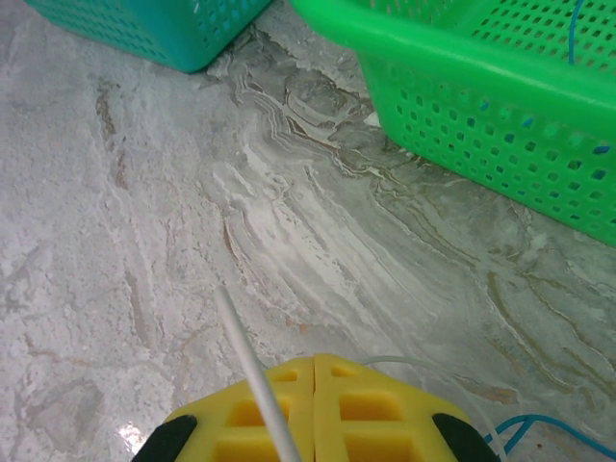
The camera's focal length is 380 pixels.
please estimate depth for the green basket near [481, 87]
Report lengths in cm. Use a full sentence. The z-distance from the camera to the green basket near [481, 87] is 9.7 centimeters.
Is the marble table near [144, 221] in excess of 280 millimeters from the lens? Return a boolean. False
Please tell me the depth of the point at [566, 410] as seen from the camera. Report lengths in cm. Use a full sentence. The range from the camera to the point at [566, 410] is 13.7 centimeters.
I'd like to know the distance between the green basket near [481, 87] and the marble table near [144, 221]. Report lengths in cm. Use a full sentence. Measured in 3D, the distance from the green basket near [481, 87] to the marble table near [144, 221] is 18.7 centimeters.
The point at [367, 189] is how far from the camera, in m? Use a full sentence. The point at [367, 189] has a depth from the camera of 0.198 meters.
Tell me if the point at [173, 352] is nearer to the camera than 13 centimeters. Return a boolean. False
